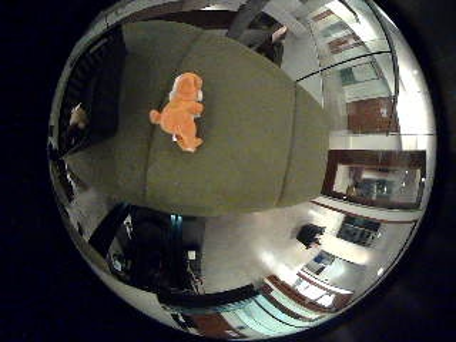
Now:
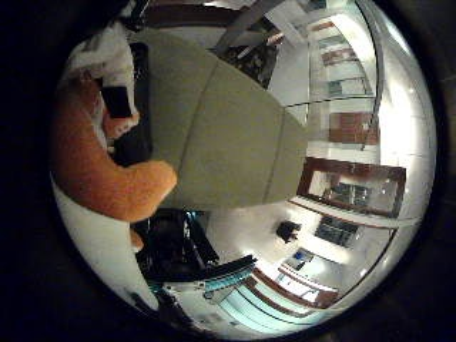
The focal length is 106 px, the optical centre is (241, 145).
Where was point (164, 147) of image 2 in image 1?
[133, 124]
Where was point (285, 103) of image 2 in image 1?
hidden
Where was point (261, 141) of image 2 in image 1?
[270, 119]
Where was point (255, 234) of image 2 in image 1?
[273, 241]
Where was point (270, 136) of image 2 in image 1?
[281, 112]
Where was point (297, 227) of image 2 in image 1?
[320, 230]
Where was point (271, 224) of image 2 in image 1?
[292, 228]
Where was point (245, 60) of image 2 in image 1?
hidden
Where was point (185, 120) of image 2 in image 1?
[159, 90]
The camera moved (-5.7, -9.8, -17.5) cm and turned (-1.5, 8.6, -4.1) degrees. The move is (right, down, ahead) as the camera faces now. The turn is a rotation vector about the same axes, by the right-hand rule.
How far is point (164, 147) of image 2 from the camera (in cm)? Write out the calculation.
Match in image 1: (133, 124)
Lens distortion: too large to triangulate
Depth by eye ≈ 34.2 cm
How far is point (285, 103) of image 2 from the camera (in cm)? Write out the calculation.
Match in image 1: hidden, so can't triangulate
Depth by eye ≈ 287.3 cm
